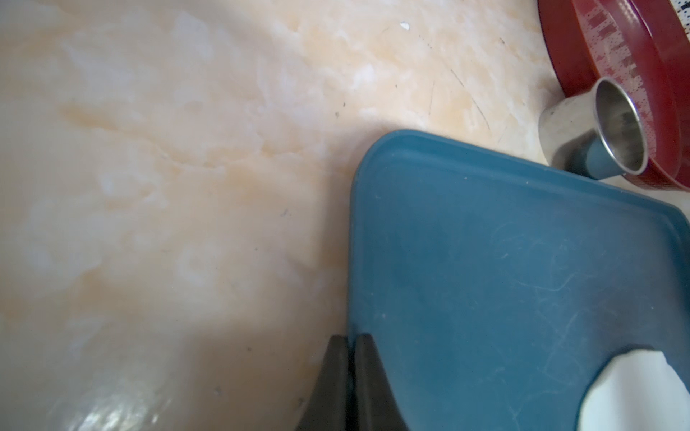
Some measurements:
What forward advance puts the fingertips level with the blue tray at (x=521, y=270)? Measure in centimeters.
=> 4.9 cm
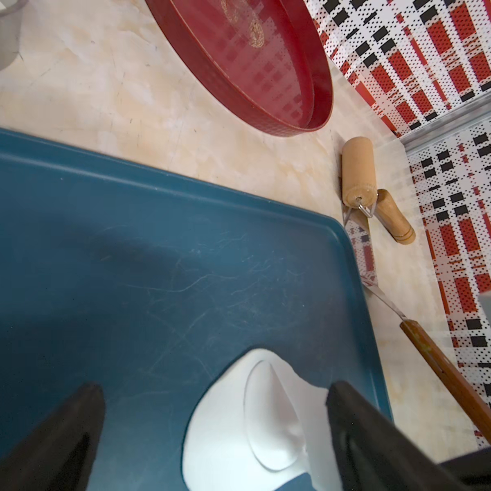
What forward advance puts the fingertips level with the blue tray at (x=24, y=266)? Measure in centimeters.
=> 4.5 cm
